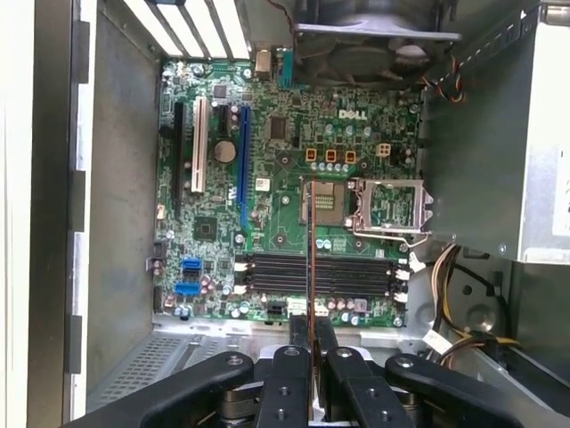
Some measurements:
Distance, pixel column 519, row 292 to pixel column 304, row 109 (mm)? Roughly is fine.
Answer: Around 275 mm
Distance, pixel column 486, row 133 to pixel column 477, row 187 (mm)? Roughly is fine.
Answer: Around 37 mm
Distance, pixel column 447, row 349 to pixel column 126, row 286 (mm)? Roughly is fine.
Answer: Around 284 mm
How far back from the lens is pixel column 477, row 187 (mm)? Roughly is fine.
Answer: Around 241 mm
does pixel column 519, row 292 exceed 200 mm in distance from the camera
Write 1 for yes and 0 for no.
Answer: 1
